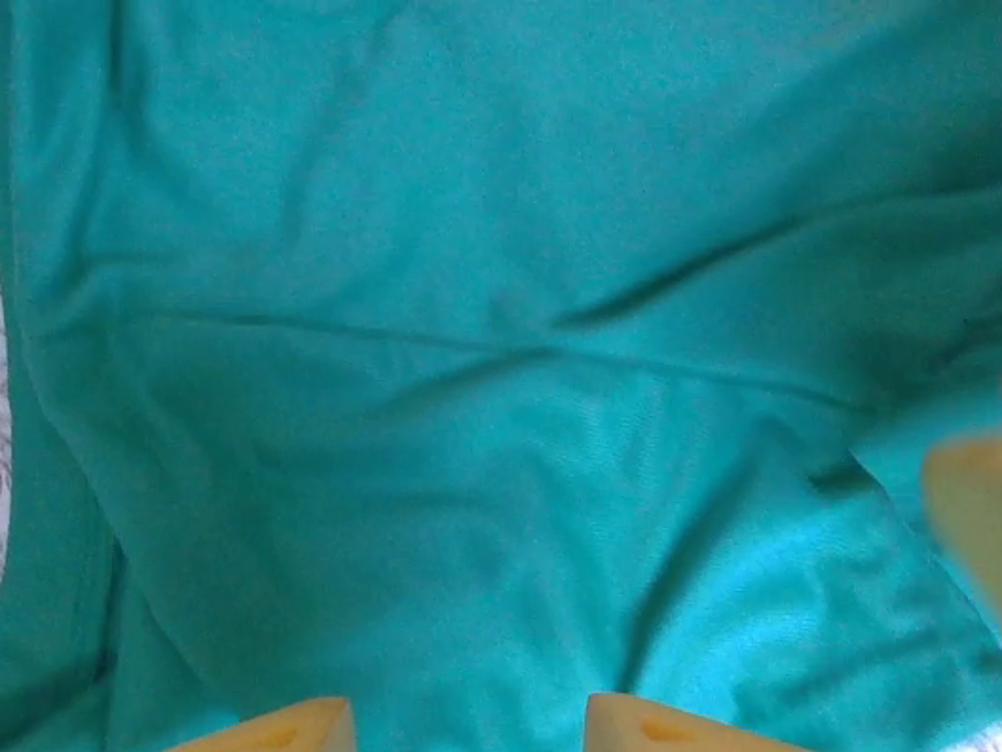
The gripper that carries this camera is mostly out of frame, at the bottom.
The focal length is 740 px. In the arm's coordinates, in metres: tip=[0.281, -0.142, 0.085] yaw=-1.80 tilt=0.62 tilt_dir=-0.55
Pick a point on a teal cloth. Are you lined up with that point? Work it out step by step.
Teal cloth: pixel (479, 352)
Going straight down, the gripper lands at: (406, 664)
Offset right in the picture ~ 0.016 m
Offset up in the picture ~ 0.065 m
Picture right, in the arm's axes = (cos(yaw), sin(yaw)) = (cos(-1.80), sin(-1.80)) = (-0.227, -0.974)
Picture up, in the arm's axes = (-sin(yaw), cos(yaw)) = (0.974, -0.227)
Move = offset right * picture right + offset up * picture up = 0.016 * (-0.227, -0.974) + 0.065 * (0.974, -0.227) = (0.060, -0.030) m
Goal = tip + move = (0.281, -0.142) + (0.060, -0.030) = (0.341, -0.172) m
Length of the move = sqrt(0.060**2 + (-0.030)**2) = 0.067 m
Lined up (within 0.02 m)? 0.067 >= 0.02, so no
